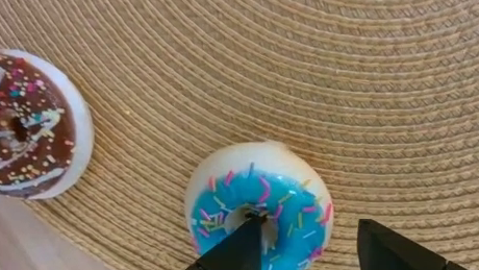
If x were measured leftward from the right edge, which of the small chocolate sprinkled donut at pixel column 18, row 125 and the image centre would have the higher x, the object or the centre?
=> the object
Suppose I flip the picture like a mirror. Where does the small blue-iced donut at pixel column 286, row 234 land relative to the small chocolate sprinkled donut at pixel column 18, row 125: left or right?
=> left
